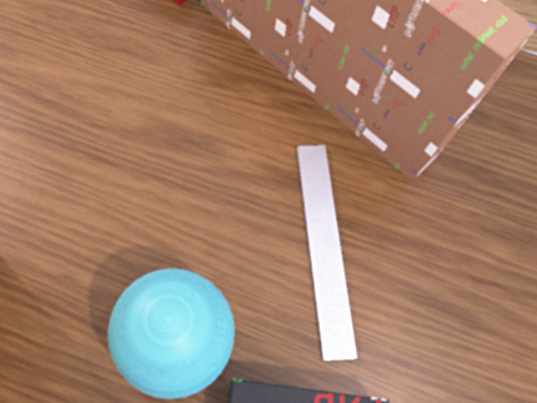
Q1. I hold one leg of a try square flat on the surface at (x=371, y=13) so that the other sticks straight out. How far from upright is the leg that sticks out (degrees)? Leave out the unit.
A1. 90

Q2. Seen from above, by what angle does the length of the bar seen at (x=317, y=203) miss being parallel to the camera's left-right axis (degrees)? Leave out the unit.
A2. 85

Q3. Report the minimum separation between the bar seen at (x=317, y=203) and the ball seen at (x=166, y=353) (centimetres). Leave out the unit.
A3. 4.9

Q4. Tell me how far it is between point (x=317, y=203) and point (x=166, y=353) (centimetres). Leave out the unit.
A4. 12.8

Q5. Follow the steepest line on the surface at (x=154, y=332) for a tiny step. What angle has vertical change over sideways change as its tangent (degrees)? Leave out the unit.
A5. 17

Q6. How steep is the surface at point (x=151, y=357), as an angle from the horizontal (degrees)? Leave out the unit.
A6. 36

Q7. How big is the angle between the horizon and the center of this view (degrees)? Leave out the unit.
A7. 66

